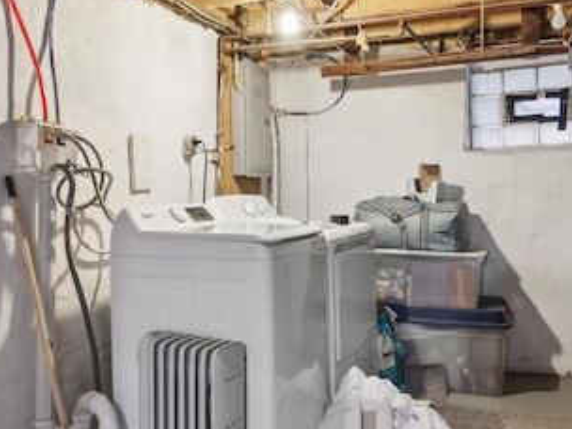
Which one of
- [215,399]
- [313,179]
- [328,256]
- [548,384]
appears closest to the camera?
[215,399]

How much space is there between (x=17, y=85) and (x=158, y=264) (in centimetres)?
83

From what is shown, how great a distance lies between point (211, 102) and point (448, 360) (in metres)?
2.08

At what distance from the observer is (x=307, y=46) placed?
3494mm

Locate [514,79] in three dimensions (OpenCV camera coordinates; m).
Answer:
(1.49, -0.89, 3.65)

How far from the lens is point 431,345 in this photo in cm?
322

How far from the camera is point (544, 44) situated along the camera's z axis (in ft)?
10.9

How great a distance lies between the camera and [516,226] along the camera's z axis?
3638 mm

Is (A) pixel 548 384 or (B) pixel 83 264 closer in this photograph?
(B) pixel 83 264

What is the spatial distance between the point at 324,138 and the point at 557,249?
1.69 metres

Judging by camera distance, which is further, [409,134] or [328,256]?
[409,134]

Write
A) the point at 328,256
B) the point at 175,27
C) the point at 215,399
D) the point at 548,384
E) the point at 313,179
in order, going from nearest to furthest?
the point at 215,399
the point at 328,256
the point at 175,27
the point at 548,384
the point at 313,179

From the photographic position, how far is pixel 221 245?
1.81 metres

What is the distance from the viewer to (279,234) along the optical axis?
1861 mm

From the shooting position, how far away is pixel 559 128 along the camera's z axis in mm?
3577

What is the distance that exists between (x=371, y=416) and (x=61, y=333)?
1.23 metres

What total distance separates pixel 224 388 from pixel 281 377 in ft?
0.72

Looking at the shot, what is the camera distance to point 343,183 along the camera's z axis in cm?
396

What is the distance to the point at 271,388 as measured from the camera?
178cm

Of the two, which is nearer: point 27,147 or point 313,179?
point 27,147

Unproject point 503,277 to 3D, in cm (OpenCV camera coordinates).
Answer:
(141, 41, 366)

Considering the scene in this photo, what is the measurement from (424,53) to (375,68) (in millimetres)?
402

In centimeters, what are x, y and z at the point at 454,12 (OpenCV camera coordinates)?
(94, -115, 309)
